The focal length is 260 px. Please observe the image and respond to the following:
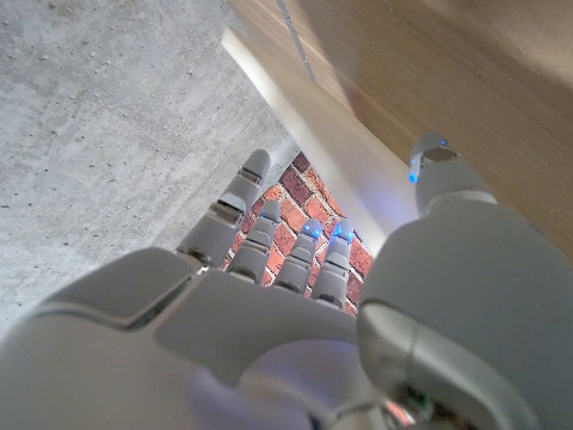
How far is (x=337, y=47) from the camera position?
267mm

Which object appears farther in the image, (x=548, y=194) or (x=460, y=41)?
(x=548, y=194)

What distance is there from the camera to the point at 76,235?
634 millimetres

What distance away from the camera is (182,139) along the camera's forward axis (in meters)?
0.641

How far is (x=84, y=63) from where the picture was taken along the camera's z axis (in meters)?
0.429

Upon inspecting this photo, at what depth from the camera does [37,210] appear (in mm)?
536

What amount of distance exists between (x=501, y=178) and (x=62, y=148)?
2.057 ft

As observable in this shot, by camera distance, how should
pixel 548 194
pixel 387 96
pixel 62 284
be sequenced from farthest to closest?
pixel 62 284 > pixel 387 96 > pixel 548 194

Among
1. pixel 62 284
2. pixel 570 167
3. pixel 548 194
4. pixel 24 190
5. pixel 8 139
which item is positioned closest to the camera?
pixel 570 167

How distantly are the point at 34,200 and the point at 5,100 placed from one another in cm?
18.2

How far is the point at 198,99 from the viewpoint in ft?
1.960

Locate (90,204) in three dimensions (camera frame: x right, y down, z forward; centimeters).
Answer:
(-41.2, -1.9, 59.9)

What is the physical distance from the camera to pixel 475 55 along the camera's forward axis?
0.134 metres

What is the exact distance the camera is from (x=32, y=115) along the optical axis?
1.419 feet

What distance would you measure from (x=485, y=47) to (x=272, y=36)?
0.384 meters

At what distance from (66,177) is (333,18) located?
1.782 ft

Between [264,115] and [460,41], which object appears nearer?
[460,41]

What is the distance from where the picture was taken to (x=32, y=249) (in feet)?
1.922

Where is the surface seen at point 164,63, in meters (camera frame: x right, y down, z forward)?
(-0.215, -0.248, 0.501)

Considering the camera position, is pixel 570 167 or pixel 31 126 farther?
pixel 31 126

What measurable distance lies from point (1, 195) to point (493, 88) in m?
0.675

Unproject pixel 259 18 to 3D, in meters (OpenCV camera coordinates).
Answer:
(-0.038, -0.275, 0.417)

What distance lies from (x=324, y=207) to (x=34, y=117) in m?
0.642
